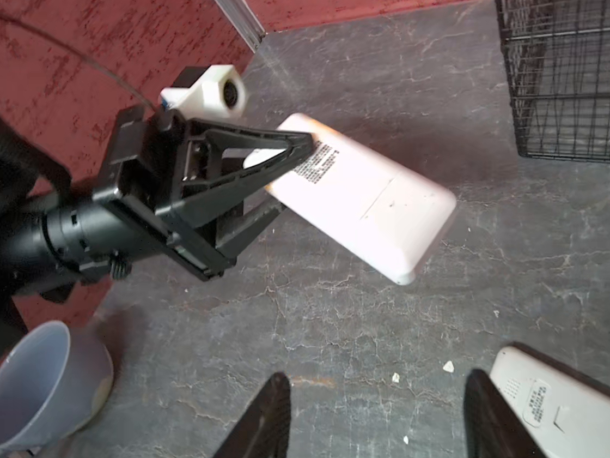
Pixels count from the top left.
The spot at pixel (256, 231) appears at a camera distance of 0.24 m.
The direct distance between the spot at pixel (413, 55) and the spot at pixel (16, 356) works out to 0.61 m.
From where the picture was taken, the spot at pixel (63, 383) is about 0.45 m away.
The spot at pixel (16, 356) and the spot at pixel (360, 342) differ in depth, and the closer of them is the spot at pixel (360, 342).
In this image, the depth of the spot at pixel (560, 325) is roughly 0.28 m.
